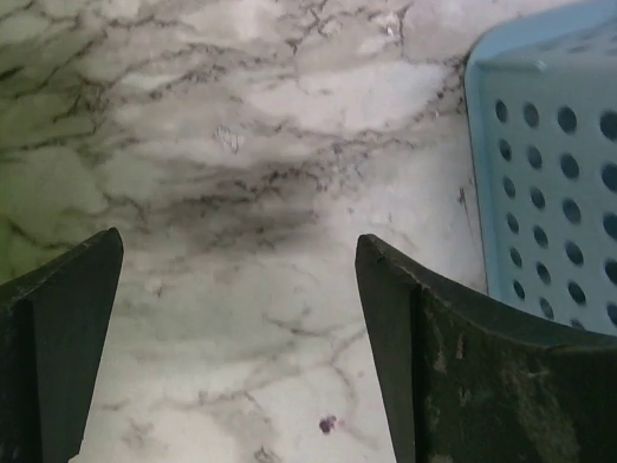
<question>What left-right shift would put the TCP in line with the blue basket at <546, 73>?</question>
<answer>9.5 cm to the right, more or less.</answer>
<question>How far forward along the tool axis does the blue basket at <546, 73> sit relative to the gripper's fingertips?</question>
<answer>Around 3.5 cm forward.</answer>
